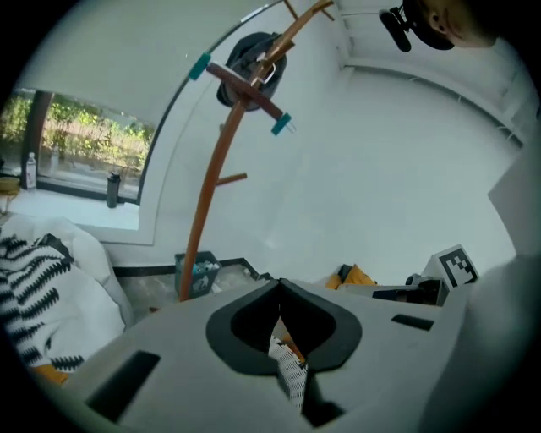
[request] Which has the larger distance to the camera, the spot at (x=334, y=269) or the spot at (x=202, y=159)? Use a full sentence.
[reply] From the camera's viewpoint, the farther of the spot at (x=334, y=269) and the spot at (x=202, y=159) is the spot at (x=334, y=269).
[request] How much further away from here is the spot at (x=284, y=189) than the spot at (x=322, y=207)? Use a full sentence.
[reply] The additional distance from the camera to the spot at (x=284, y=189), beyond the spot at (x=322, y=207), is 22.4 cm.
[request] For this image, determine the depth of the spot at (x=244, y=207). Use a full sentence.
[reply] The depth of the spot at (x=244, y=207) is 100.3 cm.
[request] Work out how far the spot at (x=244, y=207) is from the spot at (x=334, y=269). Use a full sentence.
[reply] The 3D distance between the spot at (x=244, y=207) and the spot at (x=334, y=269) comes to 86.5 cm.
